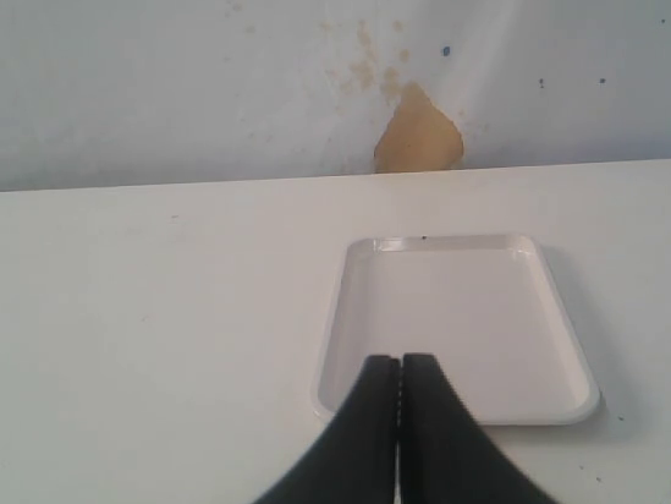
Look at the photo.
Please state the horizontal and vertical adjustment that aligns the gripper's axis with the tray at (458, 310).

Move the gripper 2.1 inches right and 6.0 inches down.

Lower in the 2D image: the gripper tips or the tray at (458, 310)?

The gripper tips are lower in the 2D image.

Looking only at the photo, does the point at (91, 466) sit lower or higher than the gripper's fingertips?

The point at (91, 466) is lower in the photo.

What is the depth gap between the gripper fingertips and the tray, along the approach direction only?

The tray is 12.4 inches ahead.

